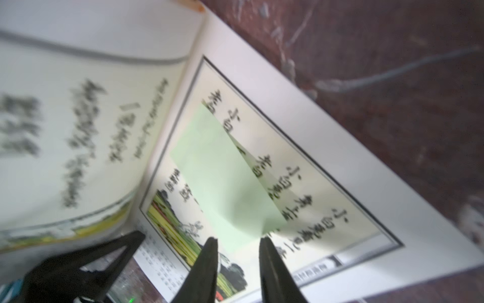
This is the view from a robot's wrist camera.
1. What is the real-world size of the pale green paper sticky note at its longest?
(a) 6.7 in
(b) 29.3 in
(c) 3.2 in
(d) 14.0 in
(c) 3.2 in
